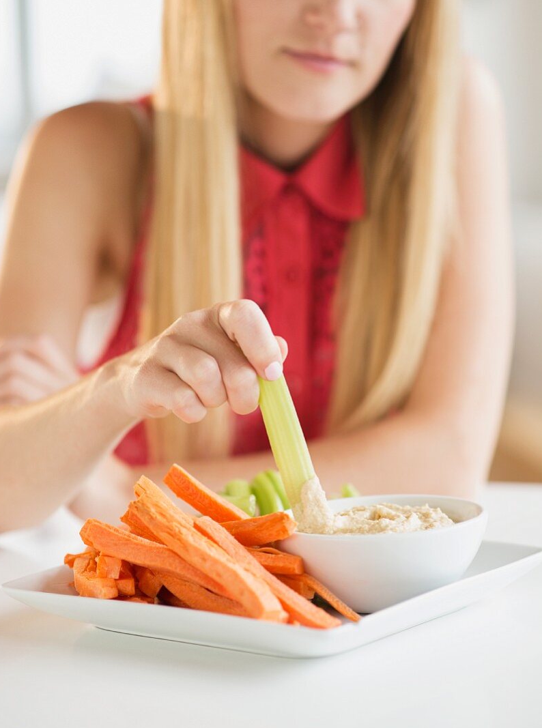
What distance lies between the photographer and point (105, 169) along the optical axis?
1666 mm

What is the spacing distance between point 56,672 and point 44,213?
42.6 inches

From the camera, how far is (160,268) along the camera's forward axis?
164 centimetres

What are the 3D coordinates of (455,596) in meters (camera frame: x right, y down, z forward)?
(0.13, 0.17, 0.68)

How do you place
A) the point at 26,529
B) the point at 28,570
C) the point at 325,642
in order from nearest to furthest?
the point at 325,642, the point at 28,570, the point at 26,529

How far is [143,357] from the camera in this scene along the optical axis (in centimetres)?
84

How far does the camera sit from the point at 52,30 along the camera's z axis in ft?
13.0

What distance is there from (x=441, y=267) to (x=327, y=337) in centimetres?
24

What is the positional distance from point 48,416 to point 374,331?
30.7 inches

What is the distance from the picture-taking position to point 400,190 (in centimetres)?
173

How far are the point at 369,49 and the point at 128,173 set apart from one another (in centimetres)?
49

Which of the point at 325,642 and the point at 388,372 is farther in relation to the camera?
the point at 388,372

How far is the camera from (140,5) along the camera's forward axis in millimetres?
3936

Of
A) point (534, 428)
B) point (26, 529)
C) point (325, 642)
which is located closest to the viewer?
point (325, 642)

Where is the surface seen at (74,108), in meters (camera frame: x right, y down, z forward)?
(-0.35, -0.45, 1.69)

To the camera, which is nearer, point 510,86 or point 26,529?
point 26,529

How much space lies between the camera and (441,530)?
653 millimetres

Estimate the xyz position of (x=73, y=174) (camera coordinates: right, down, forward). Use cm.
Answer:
(-34, -32, 162)

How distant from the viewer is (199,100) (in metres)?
1.59

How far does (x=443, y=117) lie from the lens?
1633 mm

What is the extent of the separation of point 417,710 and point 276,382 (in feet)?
0.94

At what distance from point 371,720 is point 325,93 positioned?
115 centimetres

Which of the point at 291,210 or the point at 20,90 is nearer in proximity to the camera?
the point at 291,210
